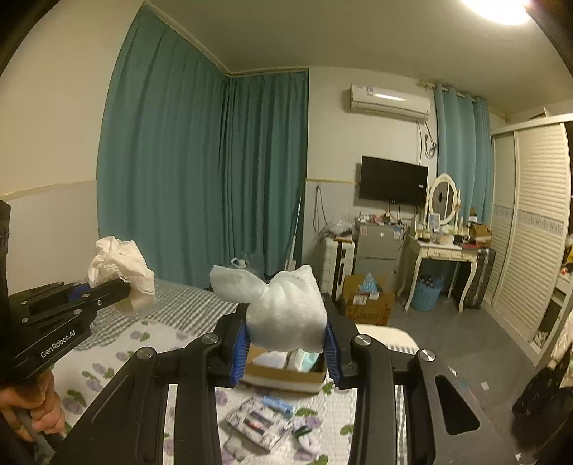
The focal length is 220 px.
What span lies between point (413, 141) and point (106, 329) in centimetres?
266.6

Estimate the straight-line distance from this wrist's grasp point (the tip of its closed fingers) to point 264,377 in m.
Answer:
0.386

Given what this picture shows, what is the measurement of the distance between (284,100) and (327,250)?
1.640 metres

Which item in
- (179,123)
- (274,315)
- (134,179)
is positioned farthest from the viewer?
(179,123)

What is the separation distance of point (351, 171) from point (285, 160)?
0.694 m

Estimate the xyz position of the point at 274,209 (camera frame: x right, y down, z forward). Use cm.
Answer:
(-12.1, -31.8, 231.0)

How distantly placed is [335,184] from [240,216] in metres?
1.076

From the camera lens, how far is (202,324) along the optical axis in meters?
0.624

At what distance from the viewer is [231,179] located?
2.265 metres

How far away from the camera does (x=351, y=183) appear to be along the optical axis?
6.787 ft

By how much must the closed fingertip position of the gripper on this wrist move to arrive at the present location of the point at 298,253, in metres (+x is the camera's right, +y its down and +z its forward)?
(0.128, 0.107, 2.214)

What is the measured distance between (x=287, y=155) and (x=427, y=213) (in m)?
1.563

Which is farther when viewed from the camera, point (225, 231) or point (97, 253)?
point (225, 231)

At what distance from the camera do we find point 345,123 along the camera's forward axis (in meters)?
1.949

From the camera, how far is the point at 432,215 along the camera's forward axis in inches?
73.22

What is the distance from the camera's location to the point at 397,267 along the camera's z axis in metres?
2.088

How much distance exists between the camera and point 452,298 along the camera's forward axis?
1.922 metres

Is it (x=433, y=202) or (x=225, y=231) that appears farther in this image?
(x=225, y=231)

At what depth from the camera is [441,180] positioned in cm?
177.5

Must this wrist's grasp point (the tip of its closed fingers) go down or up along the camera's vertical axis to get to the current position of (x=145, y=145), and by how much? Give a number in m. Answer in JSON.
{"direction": "up", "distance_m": 0.655}

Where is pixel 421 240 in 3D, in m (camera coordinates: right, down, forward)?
(1.240, 0.009, 1.744)

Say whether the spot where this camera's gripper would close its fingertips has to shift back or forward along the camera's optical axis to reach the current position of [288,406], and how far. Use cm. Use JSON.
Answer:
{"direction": "forward", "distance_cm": 22.8}

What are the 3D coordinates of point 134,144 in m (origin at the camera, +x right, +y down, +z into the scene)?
(-0.936, -0.589, 1.031)

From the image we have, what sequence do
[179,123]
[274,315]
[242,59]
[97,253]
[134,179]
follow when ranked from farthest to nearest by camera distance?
1. [242,59]
2. [179,123]
3. [134,179]
4. [97,253]
5. [274,315]

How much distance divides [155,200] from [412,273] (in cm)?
228.7

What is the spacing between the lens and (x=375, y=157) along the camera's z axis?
1.899 m
